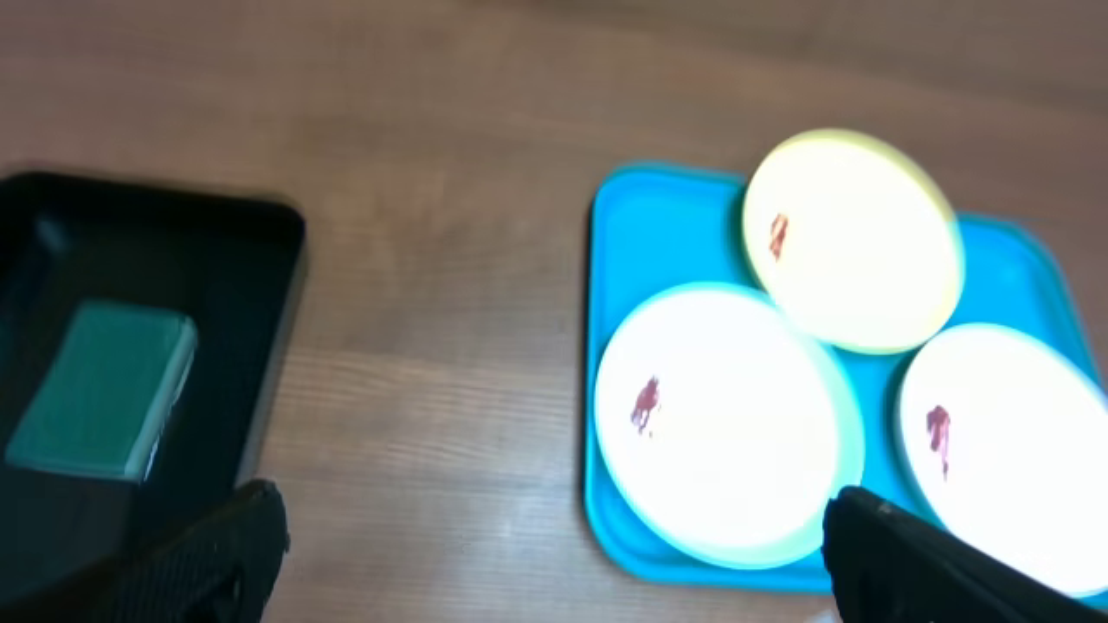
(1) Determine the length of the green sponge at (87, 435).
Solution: I'd guess 9.4 cm.
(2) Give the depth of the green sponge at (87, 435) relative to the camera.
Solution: It's about 29.4 cm away.
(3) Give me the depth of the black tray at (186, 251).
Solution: About 37.5 cm from the camera.
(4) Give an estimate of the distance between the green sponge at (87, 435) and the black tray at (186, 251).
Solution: About 13.3 cm apart.
